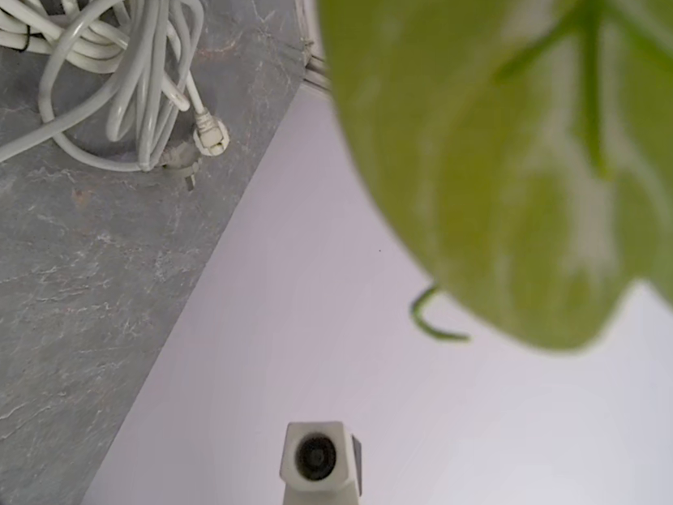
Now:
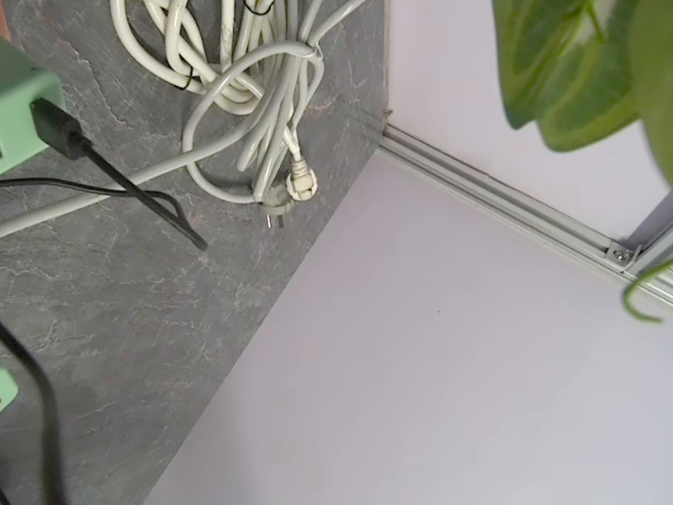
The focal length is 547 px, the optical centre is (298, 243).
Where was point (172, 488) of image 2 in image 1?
[121, 471]
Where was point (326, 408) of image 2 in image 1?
[272, 364]
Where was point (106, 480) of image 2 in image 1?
[36, 478]
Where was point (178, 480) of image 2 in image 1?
[127, 462]
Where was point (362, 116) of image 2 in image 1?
[277, 51]
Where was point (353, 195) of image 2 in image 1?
[281, 139]
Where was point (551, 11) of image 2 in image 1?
moved
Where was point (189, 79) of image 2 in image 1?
[27, 37]
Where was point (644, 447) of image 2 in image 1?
[585, 362]
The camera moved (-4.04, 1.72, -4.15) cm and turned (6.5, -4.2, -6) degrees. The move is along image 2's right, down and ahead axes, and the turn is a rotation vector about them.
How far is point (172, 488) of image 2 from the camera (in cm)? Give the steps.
In image 1: (121, 471)
Lens distortion: small, but non-square pixels can throw off triangulation
Depth ≈ 74.1 cm
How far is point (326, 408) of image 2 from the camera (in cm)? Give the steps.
In image 1: (272, 364)
Lens distortion: small, but non-square pixels can throw off triangulation
Depth ≈ 75.2 cm
